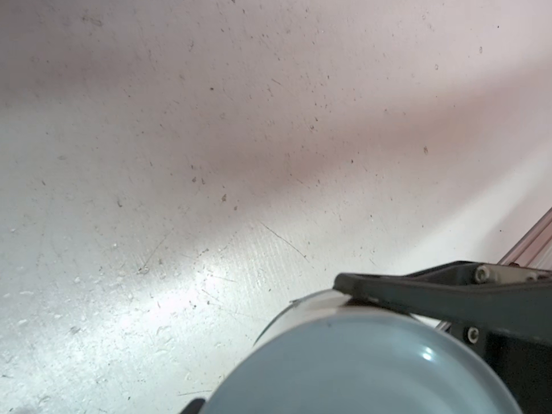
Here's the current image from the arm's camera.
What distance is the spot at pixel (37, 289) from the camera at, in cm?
Looks like 20.3 centimeters.
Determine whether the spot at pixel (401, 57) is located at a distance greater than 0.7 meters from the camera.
no
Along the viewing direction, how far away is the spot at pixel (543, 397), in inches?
It's 4.7 inches away.
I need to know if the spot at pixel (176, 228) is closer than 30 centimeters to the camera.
yes
